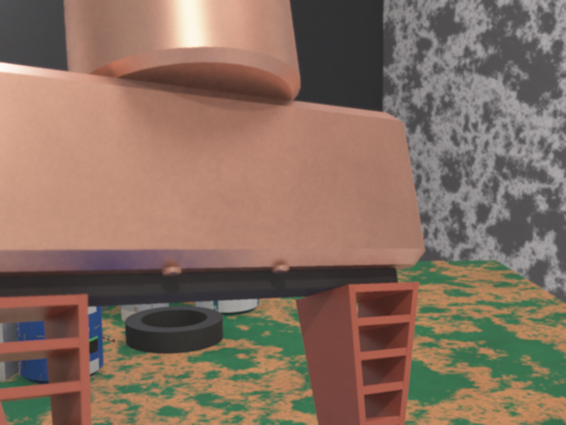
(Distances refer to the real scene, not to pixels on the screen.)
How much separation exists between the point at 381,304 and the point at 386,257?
23 millimetres

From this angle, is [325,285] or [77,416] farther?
[325,285]

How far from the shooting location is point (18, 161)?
0.581ft

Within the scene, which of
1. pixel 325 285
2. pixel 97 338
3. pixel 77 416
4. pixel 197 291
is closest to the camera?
pixel 77 416

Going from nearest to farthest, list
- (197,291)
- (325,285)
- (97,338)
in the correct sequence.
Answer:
1. (197,291)
2. (325,285)
3. (97,338)

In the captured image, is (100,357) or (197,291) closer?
(197,291)

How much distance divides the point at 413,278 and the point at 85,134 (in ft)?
3.355

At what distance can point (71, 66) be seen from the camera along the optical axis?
21.5 centimetres

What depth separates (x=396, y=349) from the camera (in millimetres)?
233

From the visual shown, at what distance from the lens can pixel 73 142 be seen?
186 mm

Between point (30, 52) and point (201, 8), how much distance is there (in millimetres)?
3604

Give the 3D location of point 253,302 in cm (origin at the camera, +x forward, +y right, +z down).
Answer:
(97.8, -3.8, 11.6)

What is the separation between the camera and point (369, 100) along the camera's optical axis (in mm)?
4574

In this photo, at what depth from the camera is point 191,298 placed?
21.3 centimetres

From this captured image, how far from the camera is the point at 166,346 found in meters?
0.815

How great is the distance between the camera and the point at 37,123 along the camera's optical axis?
18.2cm

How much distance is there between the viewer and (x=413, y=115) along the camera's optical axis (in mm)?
4396

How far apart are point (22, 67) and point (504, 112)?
3.832m

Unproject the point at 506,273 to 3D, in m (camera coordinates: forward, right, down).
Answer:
(1.200, 0.356, 0.096)

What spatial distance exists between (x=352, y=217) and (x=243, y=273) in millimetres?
39

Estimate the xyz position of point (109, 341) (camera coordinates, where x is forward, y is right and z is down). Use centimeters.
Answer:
(86.4, -19.9, 14.7)

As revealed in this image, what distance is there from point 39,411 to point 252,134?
52.6 centimetres
